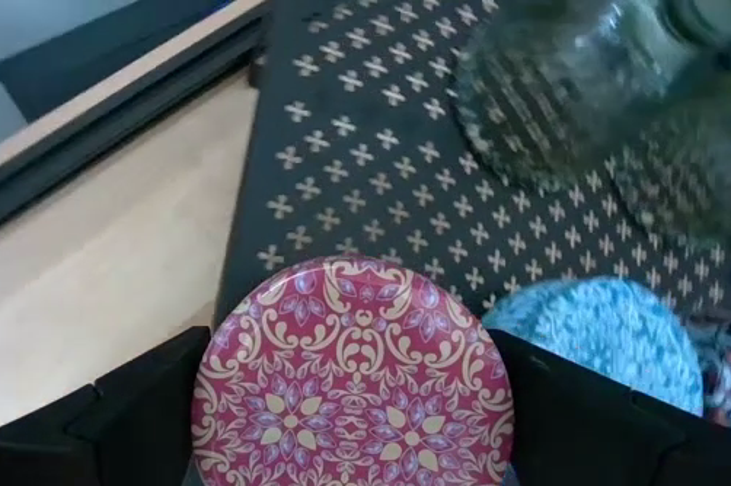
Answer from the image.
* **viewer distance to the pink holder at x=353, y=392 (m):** 0.08
